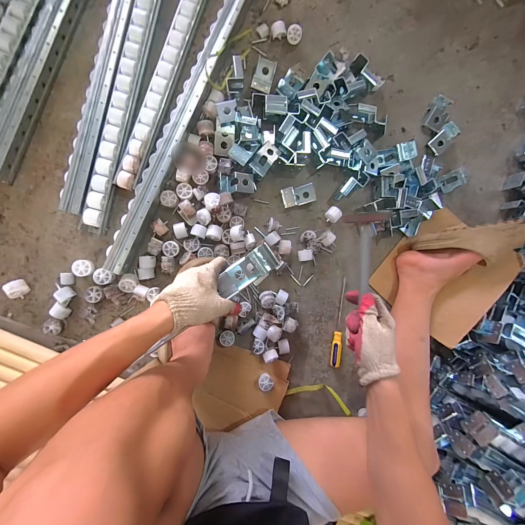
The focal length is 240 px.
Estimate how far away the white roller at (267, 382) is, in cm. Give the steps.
Edges: (265, 372), (265, 392)
Actual size parallel to the image plane ≈ 4.6 cm
Size in pixels = 392 - 372 = 20 px
Depth = focal length · actual size / size in pixels = 240 · 4.6 / 20 = 55.2 cm
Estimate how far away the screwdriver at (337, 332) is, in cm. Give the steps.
Edges: (343, 276), (336, 368)
Actual size parallel to the image plane ≈ 23.2 cm
Size in pixels = √((343 - 336)² + (368 - 276)²) = 92 px
Depth = focal length · actual size / size in pixels = 240 · 23.2 / 92 = 60.5 cm
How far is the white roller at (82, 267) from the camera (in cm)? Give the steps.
Edges: (70, 268), (94, 268)
Actual size parallel to the image plane ≈ 5.1 cm
Size in pixels = 94 - 70 = 24 px
Depth = focal length · actual size / size in pixels = 240 · 5.1 / 24 = 51.0 cm
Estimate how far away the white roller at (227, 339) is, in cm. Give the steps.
Edges: (226, 330), (226, 347)
Actual size parallel to the image plane ≈ 4.1 cm
Size in pixels = 347 - 330 = 17 px
Depth = focal length · actual size / size in pixels = 240 · 4.1 / 17 = 57.9 cm
